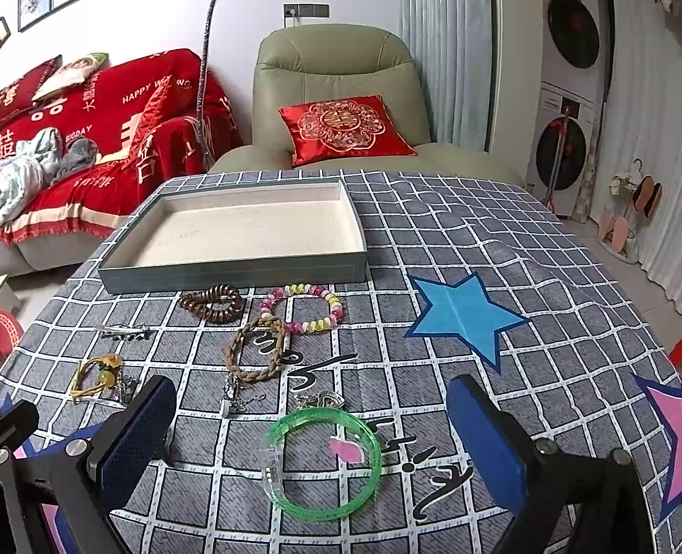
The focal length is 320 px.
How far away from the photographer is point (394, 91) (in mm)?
1242

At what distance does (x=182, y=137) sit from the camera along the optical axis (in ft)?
2.882

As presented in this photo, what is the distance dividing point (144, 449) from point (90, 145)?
5.835 ft

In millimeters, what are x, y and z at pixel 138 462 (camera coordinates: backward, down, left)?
(-66, 53, 56)

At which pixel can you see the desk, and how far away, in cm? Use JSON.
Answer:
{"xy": [553, 265], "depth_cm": 36.6}

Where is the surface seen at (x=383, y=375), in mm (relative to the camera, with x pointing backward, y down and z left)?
(-231, 73, -33)

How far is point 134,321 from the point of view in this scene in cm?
26.4

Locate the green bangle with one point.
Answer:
(324, 463)

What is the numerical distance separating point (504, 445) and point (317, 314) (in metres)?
0.226

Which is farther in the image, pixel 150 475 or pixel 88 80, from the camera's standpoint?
pixel 88 80

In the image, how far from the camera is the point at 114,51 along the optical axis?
119.3 centimetres

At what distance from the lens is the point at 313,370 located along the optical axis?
0.765ft

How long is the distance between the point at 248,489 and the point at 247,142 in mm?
1841

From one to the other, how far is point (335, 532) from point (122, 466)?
0.135 meters

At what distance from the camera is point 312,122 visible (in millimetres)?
1043

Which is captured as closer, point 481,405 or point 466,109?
point 481,405

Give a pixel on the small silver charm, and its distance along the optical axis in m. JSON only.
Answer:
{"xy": [319, 401], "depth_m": 0.209}

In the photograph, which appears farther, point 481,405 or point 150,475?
point 150,475

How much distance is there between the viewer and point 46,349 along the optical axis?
22.1 centimetres

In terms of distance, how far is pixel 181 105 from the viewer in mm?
1056
